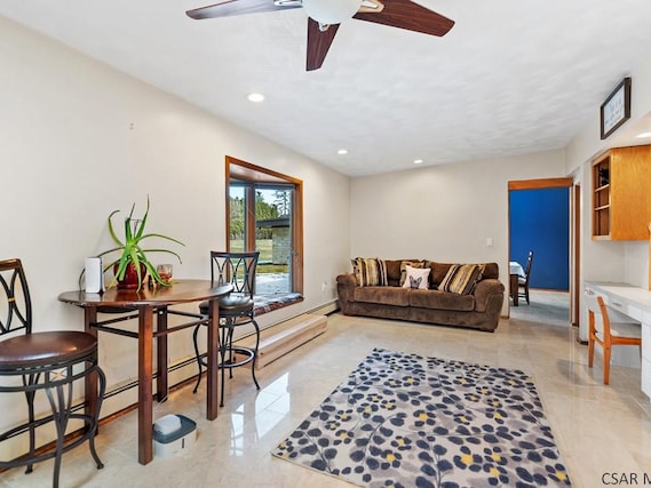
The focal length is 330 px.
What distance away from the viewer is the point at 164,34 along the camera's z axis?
6.45ft

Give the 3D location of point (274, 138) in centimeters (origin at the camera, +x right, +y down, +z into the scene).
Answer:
(-63, -128, 401)

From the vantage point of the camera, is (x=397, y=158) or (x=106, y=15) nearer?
(x=106, y=15)

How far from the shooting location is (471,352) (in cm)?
369

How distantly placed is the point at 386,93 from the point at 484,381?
2.62m

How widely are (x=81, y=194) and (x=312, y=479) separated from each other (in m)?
2.22

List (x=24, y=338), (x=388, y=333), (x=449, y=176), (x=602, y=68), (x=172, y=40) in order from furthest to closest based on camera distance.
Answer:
(x=449, y=176), (x=388, y=333), (x=602, y=68), (x=172, y=40), (x=24, y=338)

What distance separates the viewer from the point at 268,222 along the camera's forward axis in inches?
184

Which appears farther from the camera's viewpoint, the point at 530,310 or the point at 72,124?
the point at 530,310

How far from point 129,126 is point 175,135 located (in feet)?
1.35

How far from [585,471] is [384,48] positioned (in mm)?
2682

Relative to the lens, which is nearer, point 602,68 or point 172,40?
point 172,40

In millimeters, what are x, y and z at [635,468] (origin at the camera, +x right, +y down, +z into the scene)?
(1641, 1190, 1836)

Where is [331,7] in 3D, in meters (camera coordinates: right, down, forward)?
(0.02, -0.94, 1.31)

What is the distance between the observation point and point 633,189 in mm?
3414

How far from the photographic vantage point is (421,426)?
2195 mm

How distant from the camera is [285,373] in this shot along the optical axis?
3.05 m

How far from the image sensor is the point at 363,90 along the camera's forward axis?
9.16 ft

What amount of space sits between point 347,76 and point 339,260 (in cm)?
373

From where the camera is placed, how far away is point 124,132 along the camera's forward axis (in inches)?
93.1

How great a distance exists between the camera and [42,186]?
1.91m

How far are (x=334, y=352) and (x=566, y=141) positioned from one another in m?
4.03

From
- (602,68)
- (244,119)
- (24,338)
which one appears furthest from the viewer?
(244,119)
